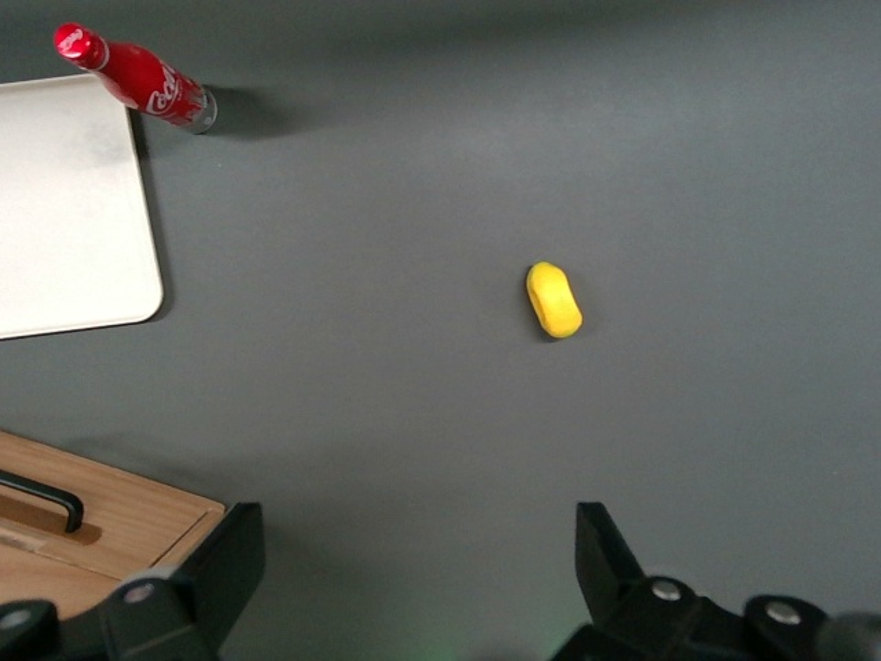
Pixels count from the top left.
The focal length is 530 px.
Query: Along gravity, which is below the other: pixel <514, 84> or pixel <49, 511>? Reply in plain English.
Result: Pixel <514, 84> is lower.
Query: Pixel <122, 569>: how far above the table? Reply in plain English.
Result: Its height is 15.1 centimeters.
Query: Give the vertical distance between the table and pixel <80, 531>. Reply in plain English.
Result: It's 12.2 centimeters up.
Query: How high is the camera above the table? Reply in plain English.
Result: It's 60.3 centimeters up.
